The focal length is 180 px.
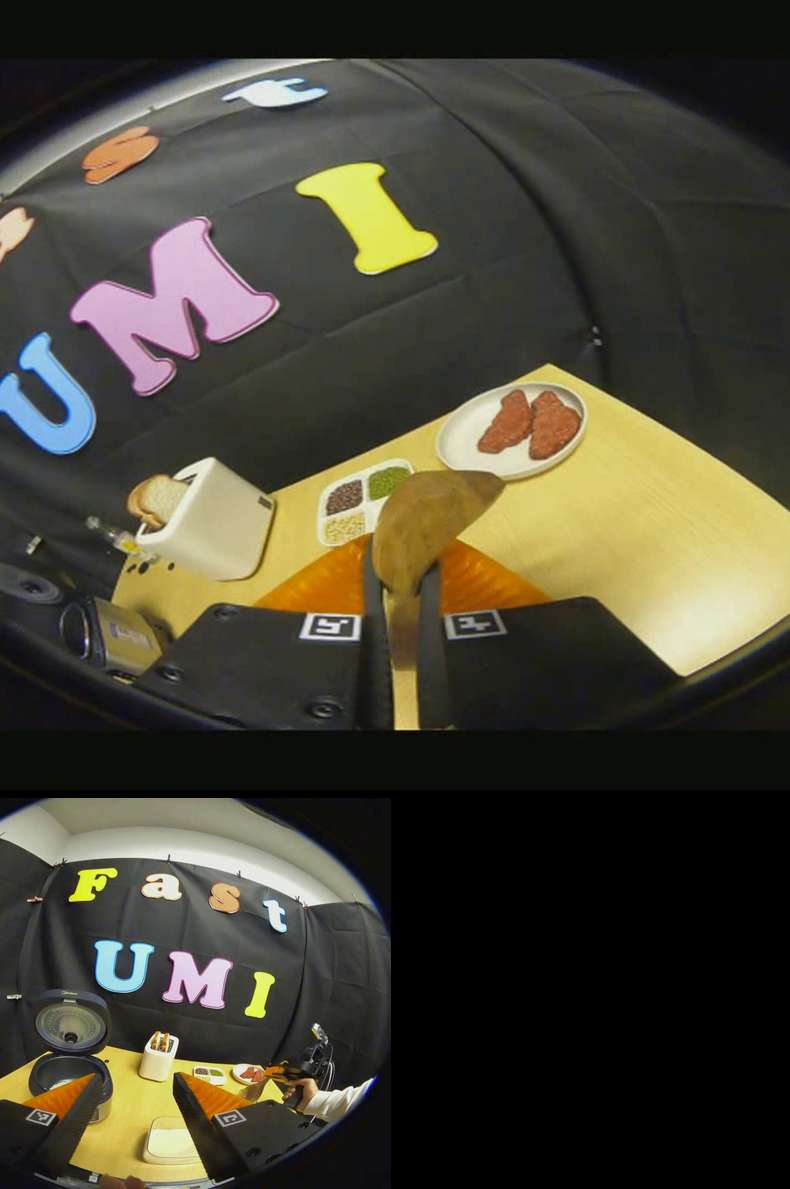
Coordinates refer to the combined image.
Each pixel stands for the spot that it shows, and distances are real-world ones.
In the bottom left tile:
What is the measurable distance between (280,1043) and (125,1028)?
3.507ft

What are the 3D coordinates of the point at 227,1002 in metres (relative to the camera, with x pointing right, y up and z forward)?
(0.187, -0.057, 1.009)

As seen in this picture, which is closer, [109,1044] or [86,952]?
[86,952]

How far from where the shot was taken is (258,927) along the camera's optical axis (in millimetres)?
1002

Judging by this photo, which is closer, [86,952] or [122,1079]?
[122,1079]

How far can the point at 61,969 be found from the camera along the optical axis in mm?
784

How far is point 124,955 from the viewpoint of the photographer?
2.899ft

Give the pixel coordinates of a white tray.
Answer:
(168,1146)

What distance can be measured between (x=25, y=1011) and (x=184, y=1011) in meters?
1.003

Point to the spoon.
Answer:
(250,1093)

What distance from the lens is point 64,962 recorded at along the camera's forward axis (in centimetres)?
79.1

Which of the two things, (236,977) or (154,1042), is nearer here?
(154,1042)

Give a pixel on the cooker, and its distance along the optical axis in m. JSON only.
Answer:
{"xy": [69, 1070], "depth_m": 0.386}

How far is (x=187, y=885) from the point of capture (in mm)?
904

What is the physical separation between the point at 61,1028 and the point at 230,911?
1.093 metres

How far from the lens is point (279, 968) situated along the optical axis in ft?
3.426

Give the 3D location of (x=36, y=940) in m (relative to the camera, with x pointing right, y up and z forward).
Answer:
(-0.978, 0.411, 0.729)

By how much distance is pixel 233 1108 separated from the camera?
8.4cm

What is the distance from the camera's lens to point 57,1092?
0.075 m

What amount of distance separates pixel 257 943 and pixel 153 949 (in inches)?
24.96
